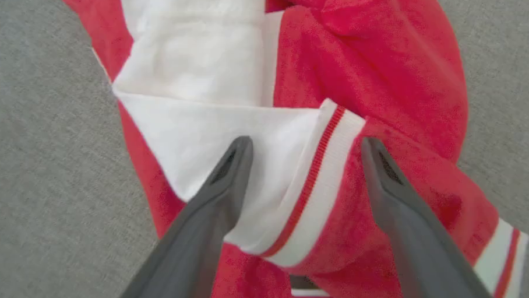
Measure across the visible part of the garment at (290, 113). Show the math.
True size ≈ 14.7 cm
Opposite edges: (141, 179), (455, 41)
Size in the image = √((455 - 141)² + (179 - 41)²) = 343 px
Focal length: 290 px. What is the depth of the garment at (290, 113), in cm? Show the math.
Distance = focal length · true size / size in the image = 290 · 14.7 / 343 = 12.4 cm
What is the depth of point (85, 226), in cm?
12.8
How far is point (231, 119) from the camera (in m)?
0.10
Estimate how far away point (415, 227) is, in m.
0.07
